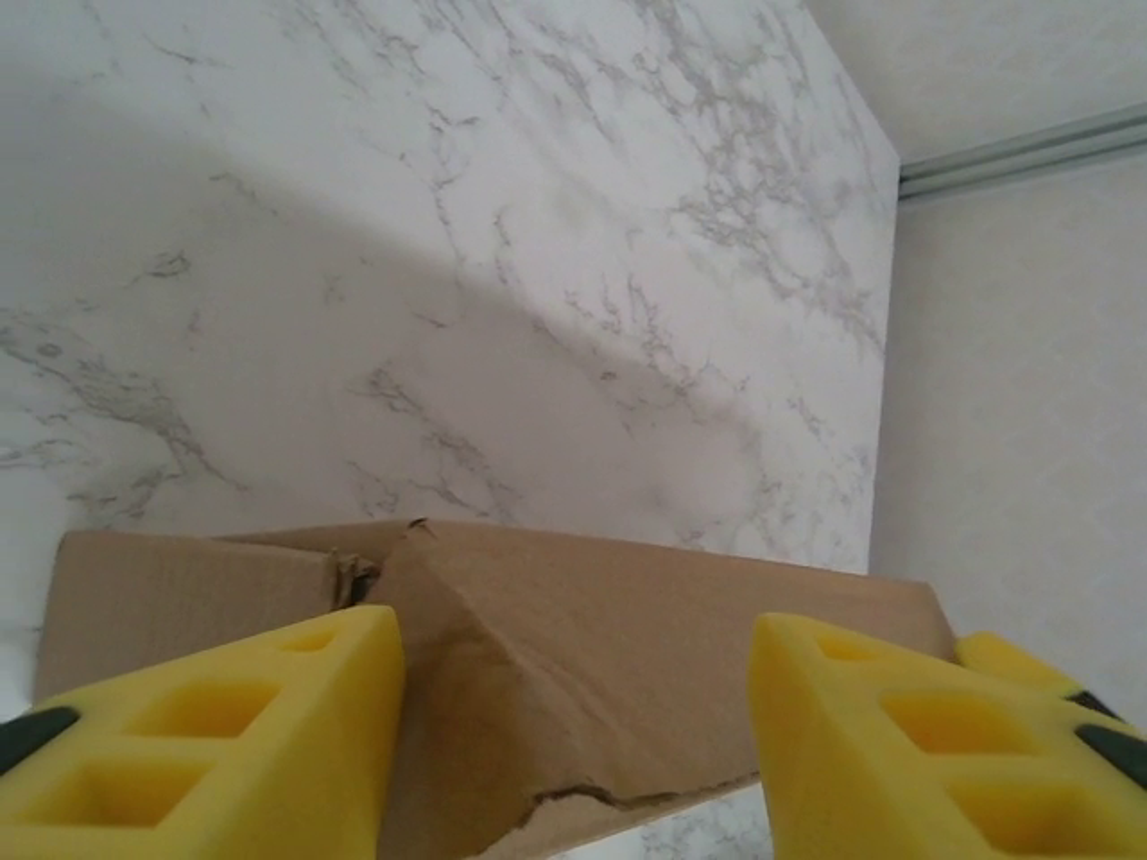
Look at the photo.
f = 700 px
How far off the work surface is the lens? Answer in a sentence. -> It's 9.9 inches up.
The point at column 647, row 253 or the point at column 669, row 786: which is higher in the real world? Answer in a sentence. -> The point at column 669, row 786 is higher.
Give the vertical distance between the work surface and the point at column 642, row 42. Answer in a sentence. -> Its height is 0.0 inches.
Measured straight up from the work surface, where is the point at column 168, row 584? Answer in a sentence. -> Its height is 3.1 inches.
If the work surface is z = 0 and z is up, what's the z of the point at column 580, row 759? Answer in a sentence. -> Its height is 7.5 inches.
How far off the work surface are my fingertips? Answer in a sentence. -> The drop is 7.4 inches.
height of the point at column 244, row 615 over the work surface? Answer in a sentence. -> It's 4.6 inches up.
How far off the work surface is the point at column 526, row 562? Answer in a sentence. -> Its height is 6.5 inches.
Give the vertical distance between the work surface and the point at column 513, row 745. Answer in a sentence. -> Its height is 7.3 inches.
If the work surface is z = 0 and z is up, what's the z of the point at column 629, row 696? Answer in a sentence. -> It's 7.2 inches up.
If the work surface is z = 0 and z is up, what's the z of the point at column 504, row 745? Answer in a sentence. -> Its height is 7.2 inches.
